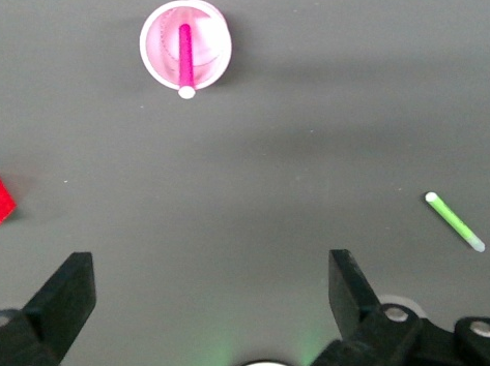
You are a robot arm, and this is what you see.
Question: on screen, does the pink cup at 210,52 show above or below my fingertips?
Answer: In the image, the pink cup at 210,52 is above the fingertips.

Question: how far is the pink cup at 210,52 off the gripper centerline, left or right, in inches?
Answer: To line the gripper up with the pink cup at 210,52, it needs to move 1.0 inches to the left.

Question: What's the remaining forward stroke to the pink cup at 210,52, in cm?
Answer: Along the gripper's pointing direction, the pink cup at 210,52 lies ahead of the fingertips by 34.2 centimetres.

